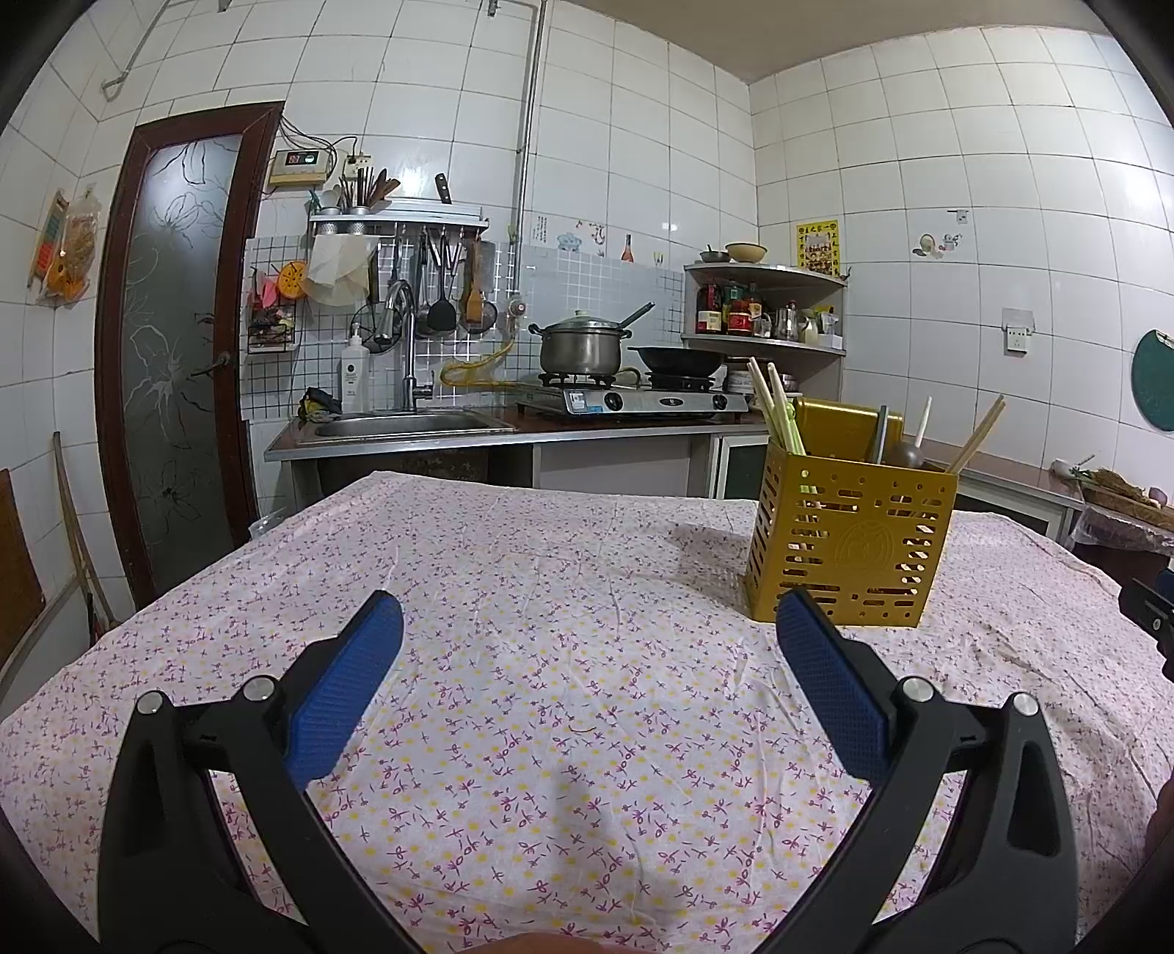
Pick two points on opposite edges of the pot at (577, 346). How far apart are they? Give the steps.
True size ≈ 17.7 cm
Opposite edges: (591, 316), (598, 376)
Size in the image = sqrt((598 - 591)^2 + (376 - 316)^2) = 60 px
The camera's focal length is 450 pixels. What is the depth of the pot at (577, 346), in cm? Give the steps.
Depth = focal length * true size / size in the image = 450 * 17.7 / 60 = 132.8 cm
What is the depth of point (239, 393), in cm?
111.7
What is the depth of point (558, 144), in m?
1.452
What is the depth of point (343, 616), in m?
0.282
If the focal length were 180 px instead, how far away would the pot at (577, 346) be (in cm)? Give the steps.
Depth = focal length * true size / size in the image = 180 * 17.7 / 60 = 53.1 cm
